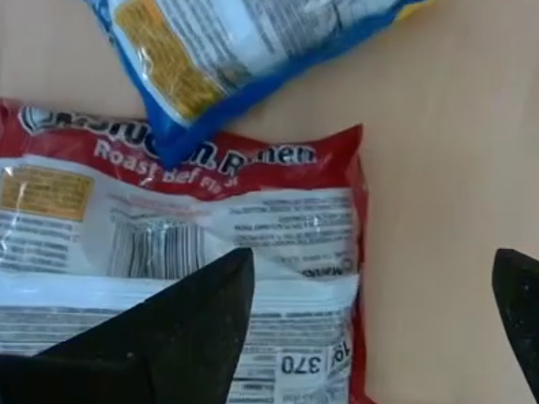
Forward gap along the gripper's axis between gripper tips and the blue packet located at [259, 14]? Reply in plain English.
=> For the fingertips to be even with the blue packet located at [259, 14], the arm must advance 3.0 cm.
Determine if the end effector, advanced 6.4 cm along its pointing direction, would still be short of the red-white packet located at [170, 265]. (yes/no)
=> no
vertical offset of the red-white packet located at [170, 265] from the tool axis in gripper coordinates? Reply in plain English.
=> For the arm to point straight at the red-white packet located at [170, 265], its up/down shift in the gripper's frame is 2.0 cm down.
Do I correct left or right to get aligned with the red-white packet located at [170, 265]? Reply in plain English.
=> For alignment with the red-white packet located at [170, 265], the direction of travel is left.
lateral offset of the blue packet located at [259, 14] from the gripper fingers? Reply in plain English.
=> Lining my fingers up with the blue packet located at [259, 14] takes a sideways move of 2.9 cm to the left.
